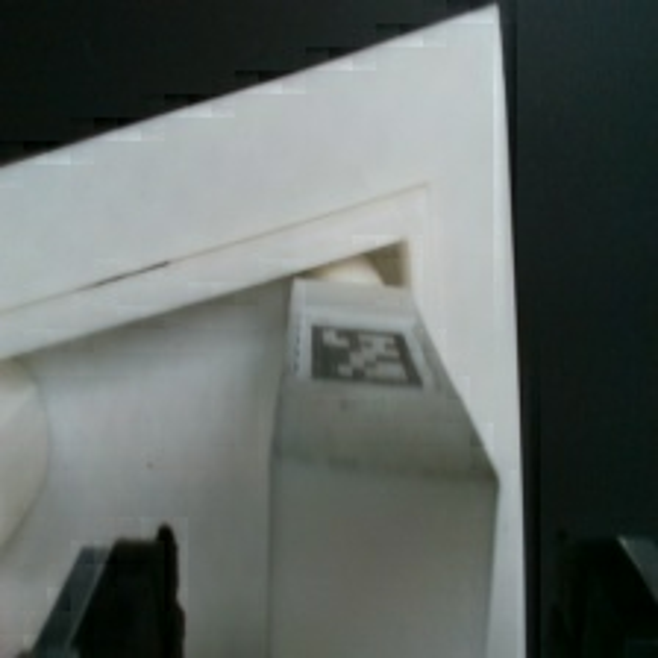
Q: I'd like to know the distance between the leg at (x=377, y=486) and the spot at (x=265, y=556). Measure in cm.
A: 10.8
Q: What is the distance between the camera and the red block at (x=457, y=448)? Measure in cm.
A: No red block in view
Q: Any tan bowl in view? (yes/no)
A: No
